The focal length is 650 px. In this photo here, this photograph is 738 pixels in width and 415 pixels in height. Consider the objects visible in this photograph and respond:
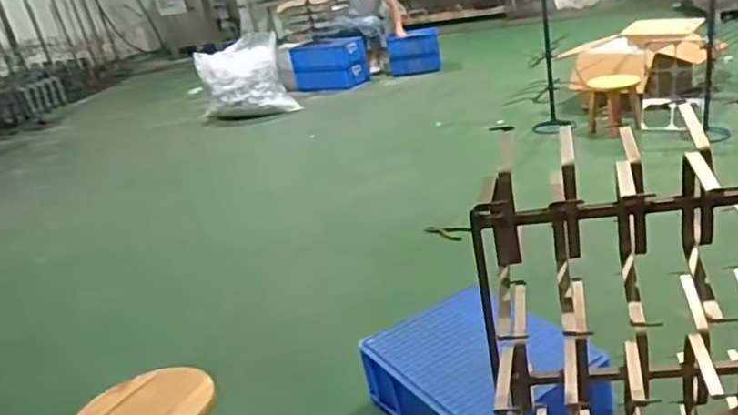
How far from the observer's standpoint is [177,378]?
1353mm

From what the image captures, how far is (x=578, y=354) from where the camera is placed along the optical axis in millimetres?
434

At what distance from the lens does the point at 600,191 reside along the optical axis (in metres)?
2.513

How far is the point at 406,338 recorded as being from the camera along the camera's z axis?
1407 mm

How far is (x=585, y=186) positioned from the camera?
245.5 cm

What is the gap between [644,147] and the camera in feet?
8.637

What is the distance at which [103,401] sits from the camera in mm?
1313
